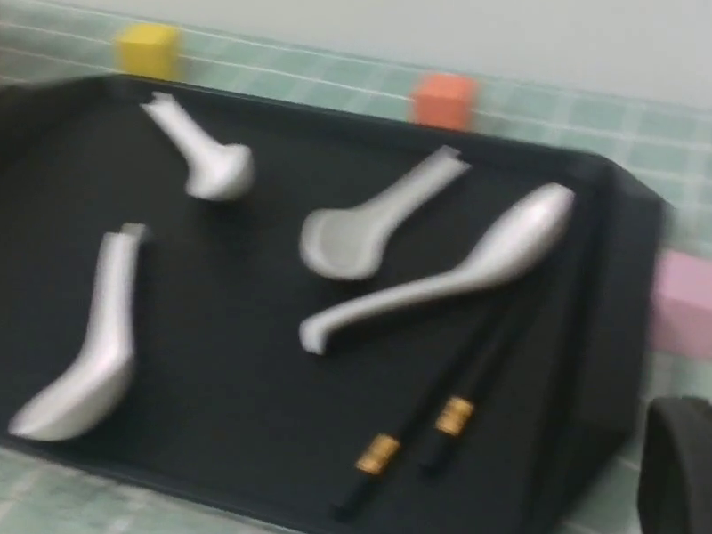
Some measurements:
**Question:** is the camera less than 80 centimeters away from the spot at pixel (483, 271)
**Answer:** Yes.

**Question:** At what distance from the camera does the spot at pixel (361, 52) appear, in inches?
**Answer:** 24.4

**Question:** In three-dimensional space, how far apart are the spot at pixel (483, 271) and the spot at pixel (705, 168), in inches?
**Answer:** 7.4

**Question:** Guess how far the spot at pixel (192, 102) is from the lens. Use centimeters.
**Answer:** 55.2

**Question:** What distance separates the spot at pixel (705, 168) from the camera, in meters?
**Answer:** 0.495

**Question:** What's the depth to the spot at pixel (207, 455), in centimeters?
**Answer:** 33.7

